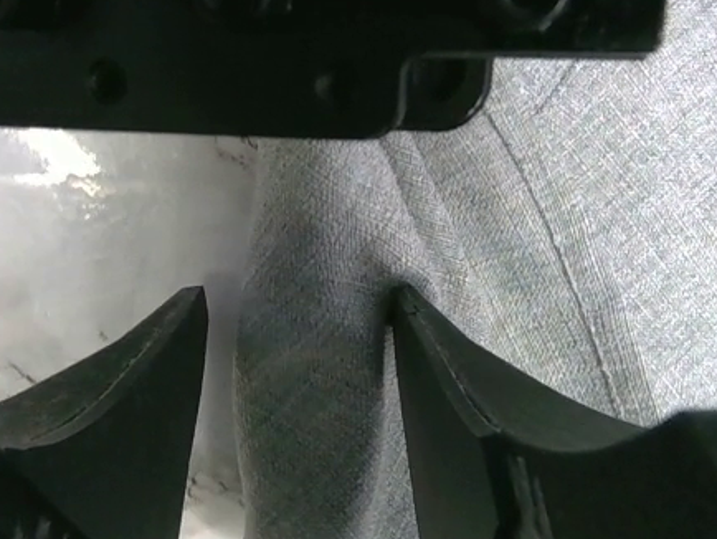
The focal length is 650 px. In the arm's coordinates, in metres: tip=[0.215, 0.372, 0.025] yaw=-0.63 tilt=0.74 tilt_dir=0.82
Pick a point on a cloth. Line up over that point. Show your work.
Cloth: pixel (630, 228)
Going straight down, the gripper lands at: (298, 302)
Error right in the image ≈ 0.086 m
Error up in the image ≈ 0.012 m
Image right, in the arm's axes = (cos(yaw), sin(yaw)) = (cos(-0.63), sin(-0.63)) = (0.808, -0.589)
Image up, in the arm's axes = (-sin(yaw), cos(yaw)) = (0.589, 0.808)
Move = error right × image right + error up × image up = 0.086 × (0.808, -0.589) + 0.012 × (0.589, 0.808) = (0.077, -0.041) m
New position = tip + move = (0.215, 0.372) + (0.077, -0.041) = (0.292, 0.331) m
Length of the move = √(0.077² + (-0.041)²) = 0.087 m
Lined up to begin with (within 0.02 m)? 0.087 ≥ 0.02, so no
